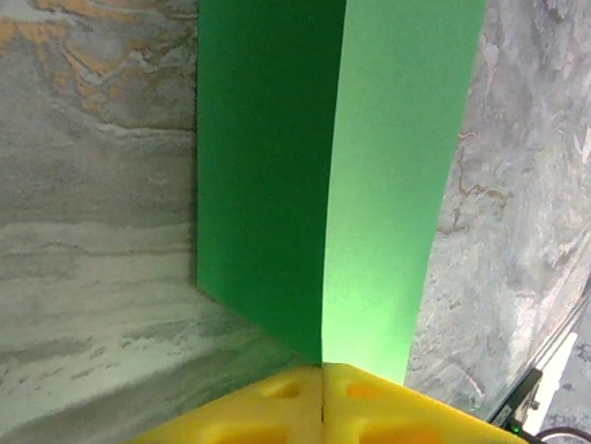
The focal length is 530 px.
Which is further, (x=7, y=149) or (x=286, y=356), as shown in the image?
(x=286, y=356)

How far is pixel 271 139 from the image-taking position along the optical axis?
8.0 centimetres

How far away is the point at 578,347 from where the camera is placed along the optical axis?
0.675 m

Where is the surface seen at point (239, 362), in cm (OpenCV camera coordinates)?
(-1.3, 3.2, 12.2)

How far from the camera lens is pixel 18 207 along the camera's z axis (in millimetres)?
70

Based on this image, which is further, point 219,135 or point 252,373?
point 252,373

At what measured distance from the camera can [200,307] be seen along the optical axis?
0.105 meters

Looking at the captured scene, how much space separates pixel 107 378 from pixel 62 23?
0.195ft

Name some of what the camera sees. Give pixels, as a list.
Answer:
- paper (401, 73)

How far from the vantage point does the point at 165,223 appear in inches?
3.55

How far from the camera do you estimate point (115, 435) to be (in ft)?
0.330

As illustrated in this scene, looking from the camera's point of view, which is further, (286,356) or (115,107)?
(286,356)

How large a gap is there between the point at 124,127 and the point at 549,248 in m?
0.335

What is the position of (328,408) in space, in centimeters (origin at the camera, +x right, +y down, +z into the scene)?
(0.5, 2.6, 7.4)

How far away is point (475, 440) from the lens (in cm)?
6.5

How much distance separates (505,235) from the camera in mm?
252

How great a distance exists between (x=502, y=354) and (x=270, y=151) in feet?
1.052

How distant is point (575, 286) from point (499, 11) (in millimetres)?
423
